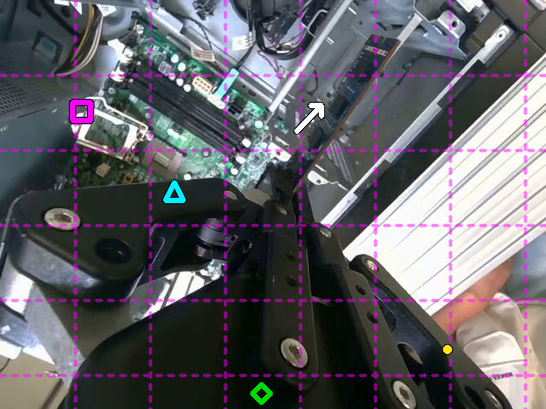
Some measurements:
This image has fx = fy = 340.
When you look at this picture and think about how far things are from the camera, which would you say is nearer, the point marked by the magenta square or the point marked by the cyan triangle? That would be the point marked by the cyan triangle.
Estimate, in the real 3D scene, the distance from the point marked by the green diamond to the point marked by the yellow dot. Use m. My estimate is 0.054 meters.
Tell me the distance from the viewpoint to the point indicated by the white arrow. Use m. Around 0.371 meters.
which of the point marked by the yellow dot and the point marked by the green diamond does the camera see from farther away The point marked by the yellow dot is the farther one.
